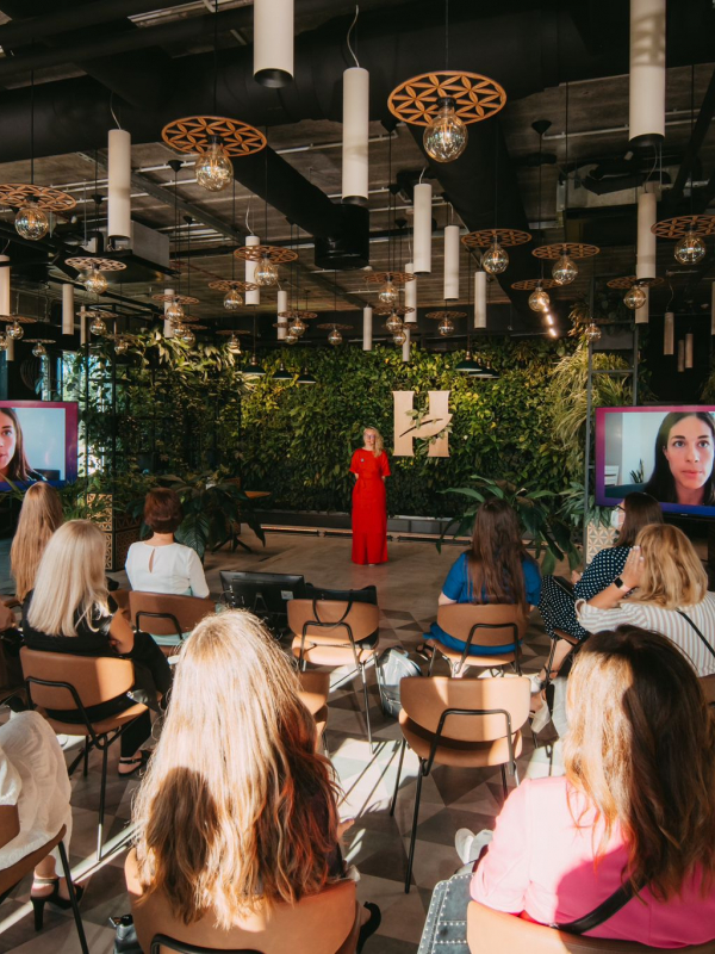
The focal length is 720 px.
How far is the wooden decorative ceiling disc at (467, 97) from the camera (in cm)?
222.3
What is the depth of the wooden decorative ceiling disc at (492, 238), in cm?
399.2
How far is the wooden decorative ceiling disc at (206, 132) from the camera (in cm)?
258.4
